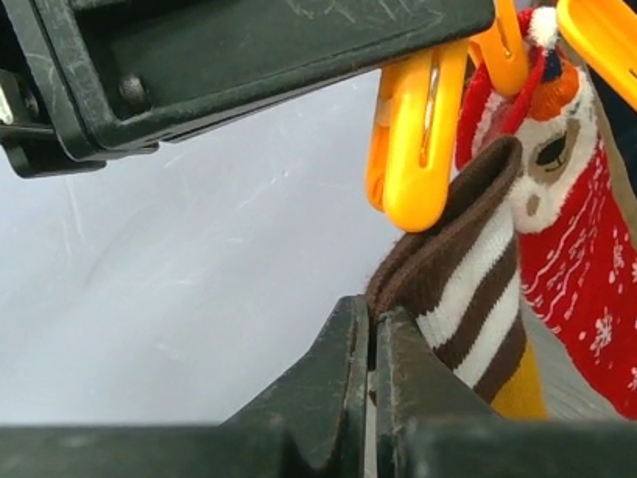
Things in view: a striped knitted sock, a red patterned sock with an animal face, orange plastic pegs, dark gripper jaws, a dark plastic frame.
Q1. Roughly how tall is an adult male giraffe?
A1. About 5 to 5.5 metres

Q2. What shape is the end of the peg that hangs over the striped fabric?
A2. It is long and narrow with a smoothly rounded tip.

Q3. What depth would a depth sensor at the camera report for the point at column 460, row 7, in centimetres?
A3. 13.2 cm

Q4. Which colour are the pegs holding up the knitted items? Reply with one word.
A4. Orange

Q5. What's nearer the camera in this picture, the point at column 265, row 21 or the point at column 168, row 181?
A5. The point at column 265, row 21

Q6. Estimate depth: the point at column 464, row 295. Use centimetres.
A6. 14.9 cm

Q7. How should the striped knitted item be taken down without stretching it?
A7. Squeeze the peg open to release the fabric before gently pulling it away.

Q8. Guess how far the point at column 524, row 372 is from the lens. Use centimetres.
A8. 18.1 cm

